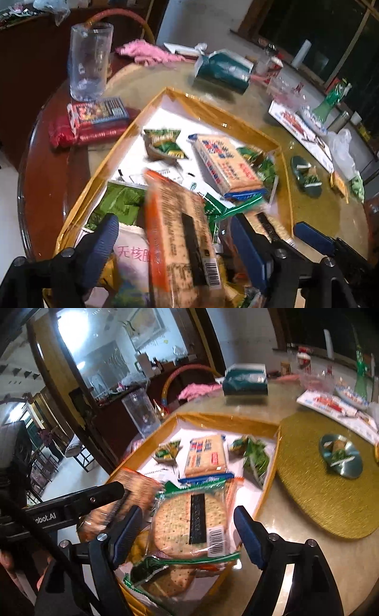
How far into the scene is the orange-edged cracker pack near x=184, y=249, counting from the camera? Report lengths in centimetres. Just the number. -> 11.7
How far into the scene is the spot at pixel x=291, y=257, counting from the camera? Report lengths in centimetres. Just the number. -> 6.8
How far into the scene is the pink cloth near x=146, y=52, counting from the camera? Report lengths in centimetres. Just the number. -> 49.1
How far into the scene is the blue-edged cracker pack near x=227, y=162, counting from the camera? Report lengths in centimetres. Just the number. -> 22.9
How far into the scene is the teal tissue box near x=220, y=69, counting from the camera? Report lengths in centimetres. Just the number. -> 43.5
